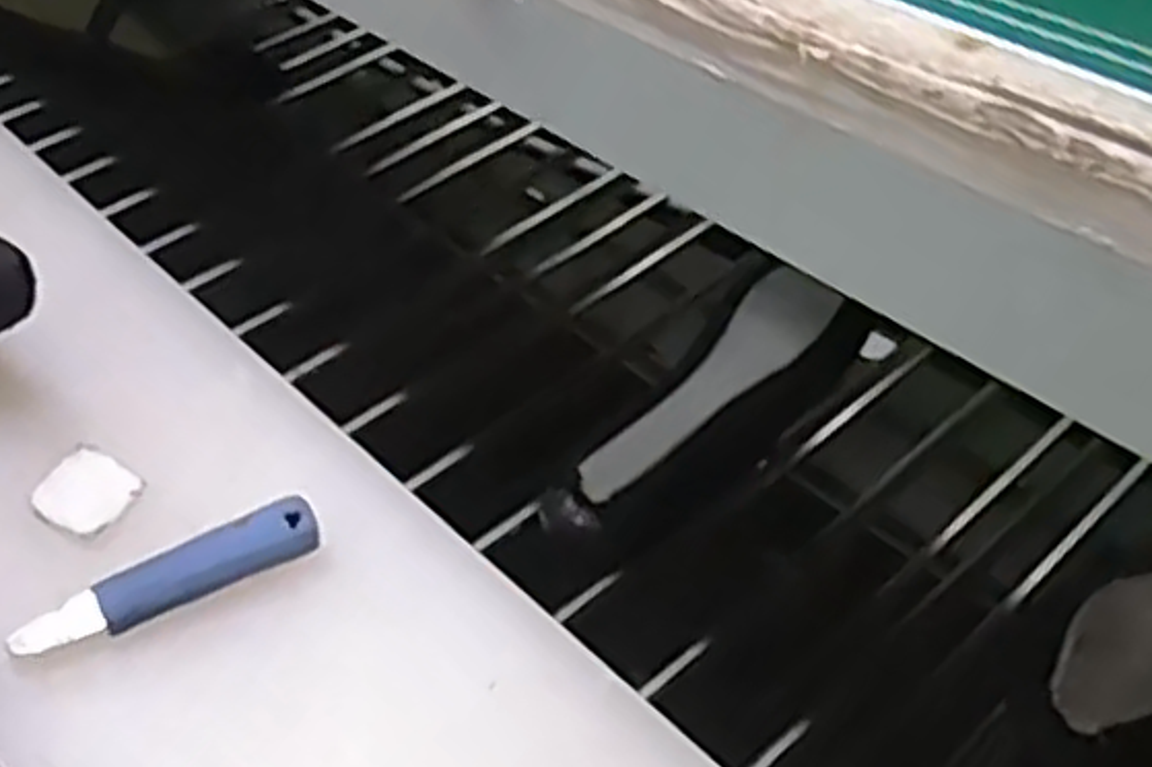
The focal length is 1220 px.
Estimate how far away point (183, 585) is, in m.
0.60
